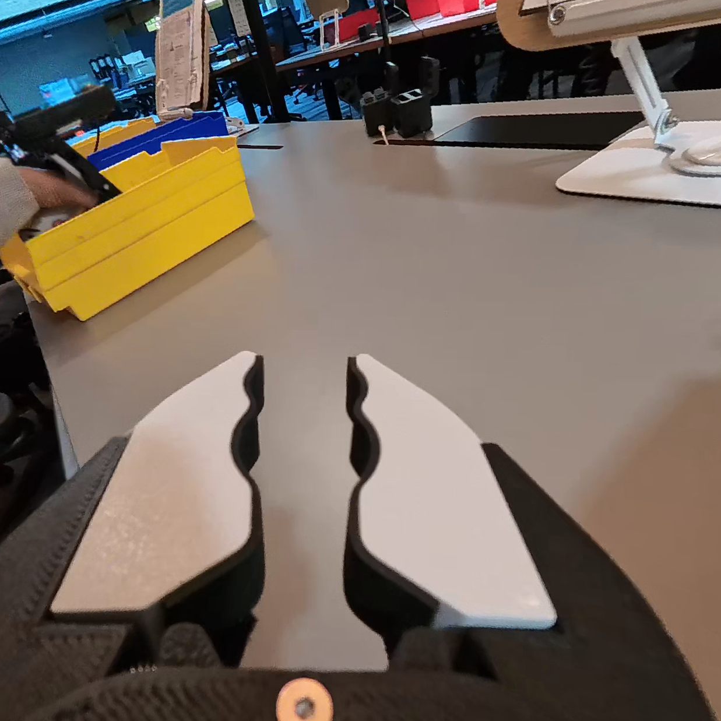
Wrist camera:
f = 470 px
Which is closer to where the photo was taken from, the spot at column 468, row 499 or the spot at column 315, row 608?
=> the spot at column 468, row 499
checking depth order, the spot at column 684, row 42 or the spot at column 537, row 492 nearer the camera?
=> the spot at column 537, row 492
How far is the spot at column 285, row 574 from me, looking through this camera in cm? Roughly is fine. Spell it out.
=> twenty-one centimetres
